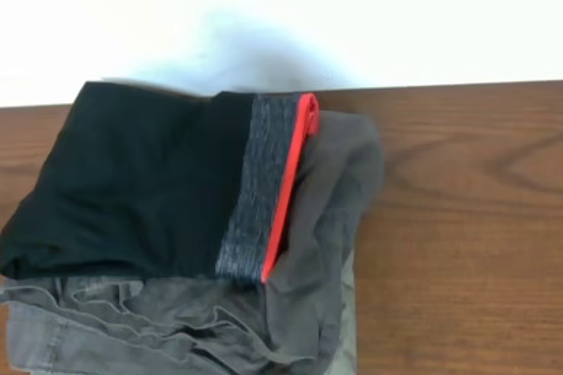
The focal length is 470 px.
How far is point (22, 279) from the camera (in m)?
0.355
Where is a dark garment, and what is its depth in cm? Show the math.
Position in the image: (157, 199)
Edge pixels: (39, 179), (290, 194)
Apparent span = √((290 - 39)² + (194 - 179)²) = 251 px
Actual span ≈ 20.3 cm
Depth = focal length × actual span / apparent span = 470 × 20.3 / 251 = 38.0 cm
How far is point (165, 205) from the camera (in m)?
0.387
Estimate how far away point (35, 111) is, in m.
0.518
